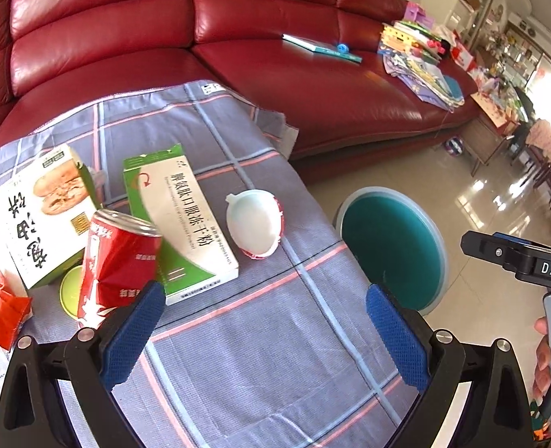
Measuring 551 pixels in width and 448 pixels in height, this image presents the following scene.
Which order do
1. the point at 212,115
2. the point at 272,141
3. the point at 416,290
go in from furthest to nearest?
the point at 272,141 > the point at 416,290 > the point at 212,115

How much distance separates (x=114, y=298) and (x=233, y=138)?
0.262m

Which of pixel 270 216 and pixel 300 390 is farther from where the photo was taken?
pixel 270 216

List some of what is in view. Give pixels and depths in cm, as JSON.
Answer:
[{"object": "checked cloth", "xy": [250, 357], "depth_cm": 19.4}]

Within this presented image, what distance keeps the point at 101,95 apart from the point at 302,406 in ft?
2.300

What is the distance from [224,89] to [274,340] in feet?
1.342

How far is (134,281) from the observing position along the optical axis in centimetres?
15.1

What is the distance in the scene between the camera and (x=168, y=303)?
0.640 ft

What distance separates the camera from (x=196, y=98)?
0.373m

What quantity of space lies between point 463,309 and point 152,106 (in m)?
1.293

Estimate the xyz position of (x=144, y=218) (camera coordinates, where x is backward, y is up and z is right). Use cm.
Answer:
(-20.4, 0.4, -11.9)

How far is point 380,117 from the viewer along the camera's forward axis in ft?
2.221

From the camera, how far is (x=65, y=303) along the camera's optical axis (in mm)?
163

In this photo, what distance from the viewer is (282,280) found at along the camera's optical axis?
23.9 cm

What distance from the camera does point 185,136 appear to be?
31.6 centimetres

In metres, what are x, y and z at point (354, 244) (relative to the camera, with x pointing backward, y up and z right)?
(-0.539, -0.046, 0.178)

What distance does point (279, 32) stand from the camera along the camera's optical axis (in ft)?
2.636
